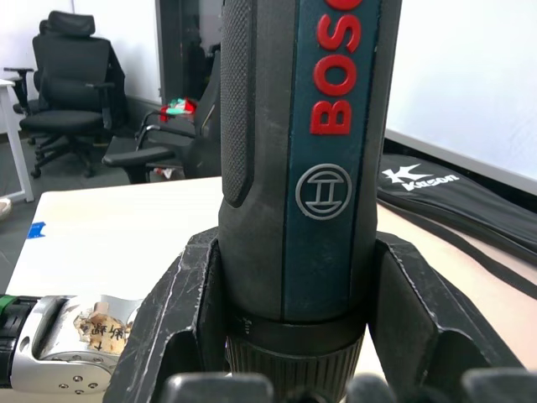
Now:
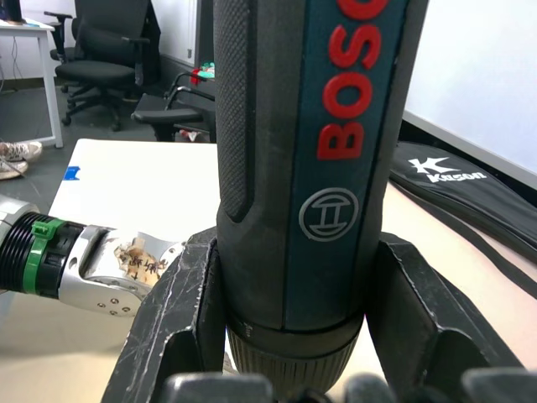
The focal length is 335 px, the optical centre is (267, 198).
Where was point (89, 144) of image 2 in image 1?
[55, 197]
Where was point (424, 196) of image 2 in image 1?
[402, 205]
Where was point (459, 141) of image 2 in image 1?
[428, 146]
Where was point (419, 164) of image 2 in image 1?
[393, 174]
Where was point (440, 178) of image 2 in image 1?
[415, 185]
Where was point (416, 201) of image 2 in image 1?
[396, 212]
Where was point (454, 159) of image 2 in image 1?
[425, 164]
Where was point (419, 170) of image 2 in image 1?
[393, 180]
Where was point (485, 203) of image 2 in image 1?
[462, 205]
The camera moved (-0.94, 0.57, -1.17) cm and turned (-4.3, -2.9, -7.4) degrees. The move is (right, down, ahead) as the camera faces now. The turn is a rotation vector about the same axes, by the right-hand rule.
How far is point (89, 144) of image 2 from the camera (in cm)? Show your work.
Match in image 1: (55, 197)
Lens distortion: small
With the camera's turn undone = (55, 197) rotated by (4.3, 2.9, 7.4) degrees = (80, 147)
Disparity in x = 80 − 89 = -9 px, too small to triangulate
Depth ≈ 57.1 cm
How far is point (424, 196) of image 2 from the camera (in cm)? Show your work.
Match in image 1: (402, 205)
Lens distortion: small
With the camera's turn undone = (402, 205) rotated by (4.3, 2.9, 7.4) degrees = (422, 199)
Disparity in y = 199 − 196 = 3 px, too small to triangulate
Depth ≈ 58.1 cm
